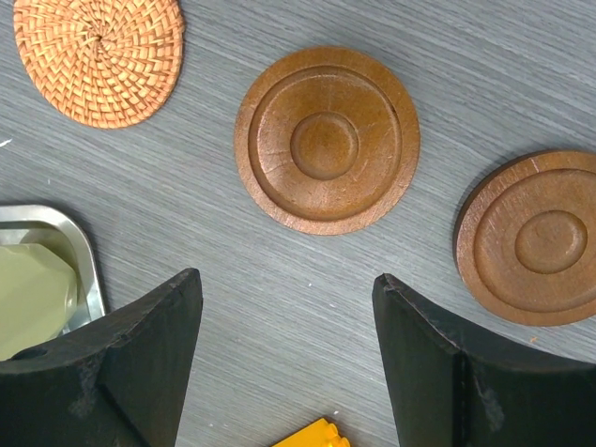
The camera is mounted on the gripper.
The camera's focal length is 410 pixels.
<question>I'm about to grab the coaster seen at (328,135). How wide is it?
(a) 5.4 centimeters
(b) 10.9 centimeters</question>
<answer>(b) 10.9 centimeters</answer>
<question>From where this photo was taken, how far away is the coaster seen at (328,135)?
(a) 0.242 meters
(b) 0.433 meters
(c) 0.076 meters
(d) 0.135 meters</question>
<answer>(a) 0.242 meters</answer>
